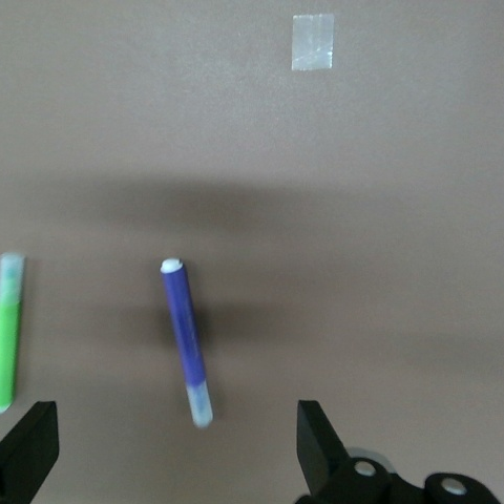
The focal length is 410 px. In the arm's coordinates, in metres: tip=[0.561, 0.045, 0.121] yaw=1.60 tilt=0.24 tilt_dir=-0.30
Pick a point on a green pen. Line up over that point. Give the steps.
Green pen: pixel (5, 335)
Going straight down, the gripper lands at: (203, 286)
Offset right in the picture: about -0.151 m
Offset up in the picture: about -0.039 m
Picture right, in the arm's axes = (cos(yaw), sin(yaw)) = (cos(1.60), sin(1.60)) = (-0.029, 1.000)
Picture up, in the arm's axes = (-sin(yaw), cos(yaw)) = (-1.000, -0.029)
Move = offset right * picture right + offset up * picture up = -0.151 * (-0.029, 1.000) + (-0.039) * (-1.000, -0.029) = (0.043, -0.150) m
Target = tip + move = (0.561, 0.045) + (0.043, -0.150) = (0.604, -0.105) m
Length of the move = sqrt(0.043^2 + (-0.150)^2) = 0.156 m
Lined up before the move (within 0.02 m)? 0.156 >= 0.02, so no
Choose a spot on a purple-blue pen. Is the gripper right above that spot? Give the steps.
Purple-blue pen: pixel (185, 341)
Going straight down, the gripper lands at: (203, 286)
Offset right in the picture: about -0.013 m
Offset up in the picture: about -0.039 m
Picture right, in the arm's axes = (cos(yaw), sin(yaw)) = (cos(1.60), sin(1.60)) = (-0.029, 1.000)
Picture up, in the arm's axes = (-sin(yaw), cos(yaw)) = (-1.000, -0.029)
Move = offset right * picture right + offset up * picture up = -0.013 * (-0.029, 1.000) + (-0.039) * (-1.000, -0.029) = (0.039, -0.012) m
Target = tip + move = (0.561, 0.045) + (0.039, -0.012) = (0.600, 0.033) m
Length of the move = sqrt(0.039^2 + (-0.012)^2) = 0.041 m
Lined up (within 0.02 m)? 0.041 >= 0.02, so no
